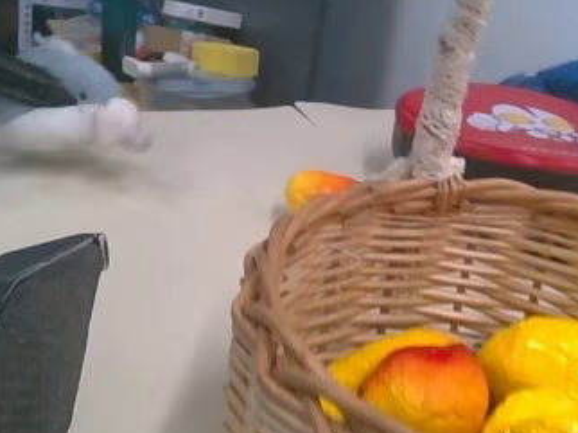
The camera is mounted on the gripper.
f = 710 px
Between pixel [51, 392] and pixel [550, 162], the one more in the foreground is pixel [51, 392].
Of the two, pixel [349, 417] and pixel [309, 114], the one nearest the camera is pixel [349, 417].
The distance from the camera to pixel [420, 284] is 32 centimetres.
